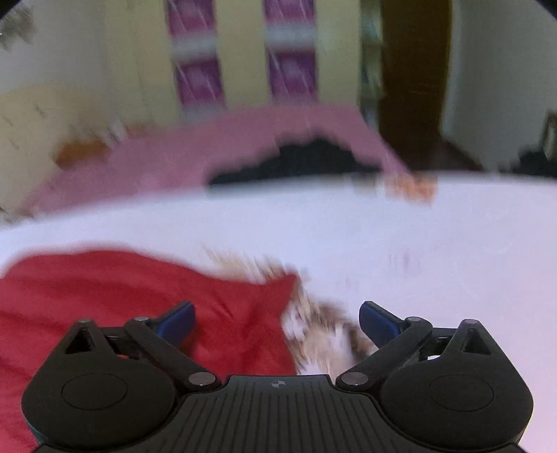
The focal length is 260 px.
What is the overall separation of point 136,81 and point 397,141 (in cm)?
245.1

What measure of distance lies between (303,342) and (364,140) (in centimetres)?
108.5

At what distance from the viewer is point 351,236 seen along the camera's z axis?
24.4 cm

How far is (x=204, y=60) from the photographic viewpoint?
1657 mm

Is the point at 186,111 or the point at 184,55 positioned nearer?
the point at 184,55

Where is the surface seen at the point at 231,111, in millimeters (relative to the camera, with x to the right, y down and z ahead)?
(-318, -879, 1579)

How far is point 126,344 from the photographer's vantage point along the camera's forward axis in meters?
0.075

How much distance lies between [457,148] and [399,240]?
2789 mm

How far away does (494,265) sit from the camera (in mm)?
197

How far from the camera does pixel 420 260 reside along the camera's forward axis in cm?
21.4

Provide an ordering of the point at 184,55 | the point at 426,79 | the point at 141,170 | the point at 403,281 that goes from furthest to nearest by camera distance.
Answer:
the point at 426,79 → the point at 184,55 → the point at 141,170 → the point at 403,281

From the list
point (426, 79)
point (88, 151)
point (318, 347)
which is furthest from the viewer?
point (426, 79)

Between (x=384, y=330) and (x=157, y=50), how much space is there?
240.7 centimetres

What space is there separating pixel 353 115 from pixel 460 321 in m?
1.470

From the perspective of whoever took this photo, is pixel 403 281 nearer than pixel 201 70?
Yes

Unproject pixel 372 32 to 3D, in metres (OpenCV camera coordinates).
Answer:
(0.817, -1.844, 1.628)

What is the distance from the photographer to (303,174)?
0.752m

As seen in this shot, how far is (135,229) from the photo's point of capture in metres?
0.273

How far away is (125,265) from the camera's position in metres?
0.208

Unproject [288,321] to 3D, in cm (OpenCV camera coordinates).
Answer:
(0.7, 5.6, 18.0)

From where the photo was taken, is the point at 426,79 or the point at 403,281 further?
the point at 426,79

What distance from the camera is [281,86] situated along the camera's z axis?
182.4 centimetres

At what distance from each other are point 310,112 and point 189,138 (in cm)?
70.2
